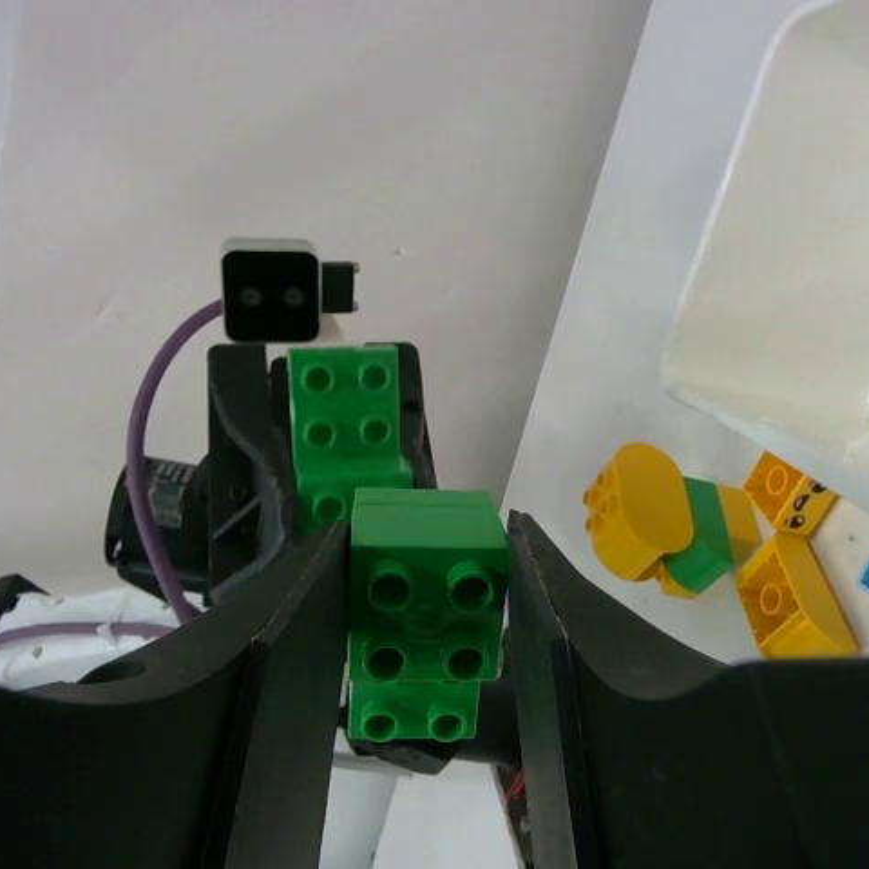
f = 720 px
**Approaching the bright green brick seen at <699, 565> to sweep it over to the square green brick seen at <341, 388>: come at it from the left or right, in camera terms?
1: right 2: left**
1

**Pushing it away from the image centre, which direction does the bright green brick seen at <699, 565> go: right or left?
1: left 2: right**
2

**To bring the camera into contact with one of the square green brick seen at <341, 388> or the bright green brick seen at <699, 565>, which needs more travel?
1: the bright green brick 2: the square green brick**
1

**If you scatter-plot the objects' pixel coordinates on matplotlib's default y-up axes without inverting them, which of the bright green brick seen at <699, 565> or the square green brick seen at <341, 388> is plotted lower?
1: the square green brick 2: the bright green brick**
1

